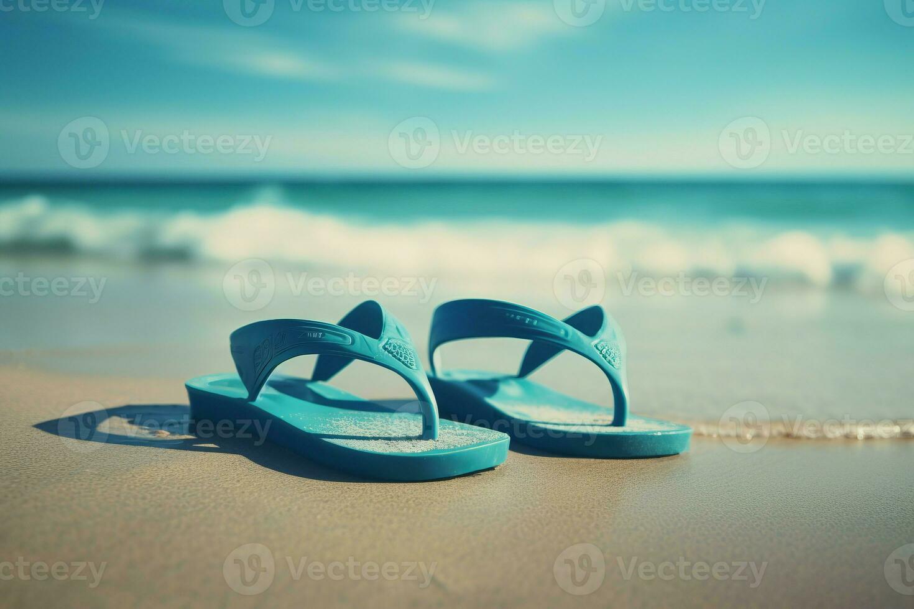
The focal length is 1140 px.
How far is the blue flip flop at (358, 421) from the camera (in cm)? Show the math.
Endpoints: (188, 381), (499, 464)
Real size: about 25.2 cm
Apparent size = sqrt((499 - 188)^2 + (464 - 381)^2) = 322 px
Distance = focal length * real size / apparent size = 1140 * 25.2 / 322 = 89.2 cm
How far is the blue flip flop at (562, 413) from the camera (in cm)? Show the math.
Endpoints: (439, 411), (688, 426)
Real size: about 21.1 cm
Apparent size = sqrt((688 - 439)^2 + (426 - 411)^2) = 249 px
Distance = focal length * real size / apparent size = 1140 * 21.1 / 249 = 96.6 cm
